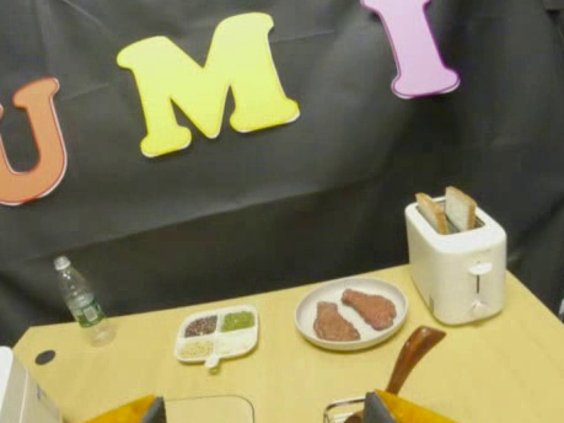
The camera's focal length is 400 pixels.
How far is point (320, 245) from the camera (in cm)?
90.3
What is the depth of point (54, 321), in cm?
98.3
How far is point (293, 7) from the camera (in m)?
0.736
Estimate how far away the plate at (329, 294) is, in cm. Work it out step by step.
Physical size ≈ 20.0 cm
Edges: (295, 314), (406, 314)
Apparent size = 406 − 295 = 111 px
Distance = focal length × physical size ÷ apparent size = 400 × 20.0 ÷ 111 = 72.1 cm
